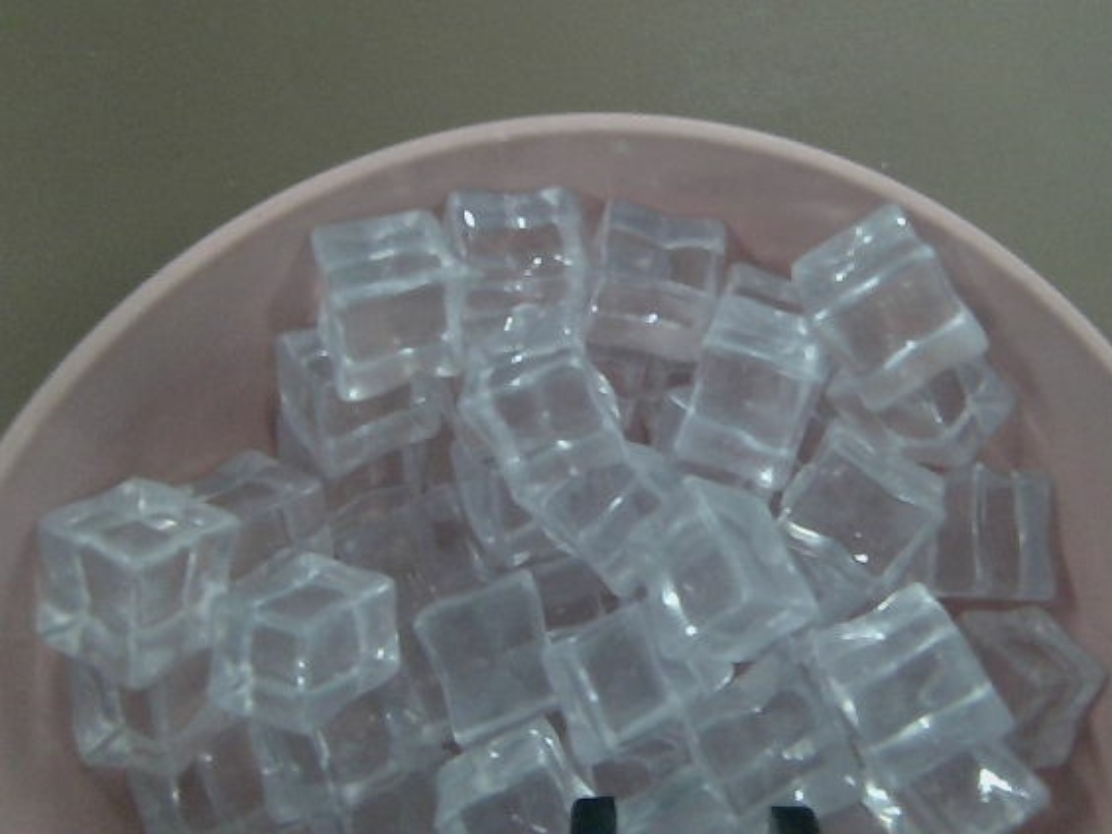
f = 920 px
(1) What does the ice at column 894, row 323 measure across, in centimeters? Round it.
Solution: I'd put it at 3 cm.
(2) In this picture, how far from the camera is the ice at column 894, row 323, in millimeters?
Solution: About 182 mm from the camera.
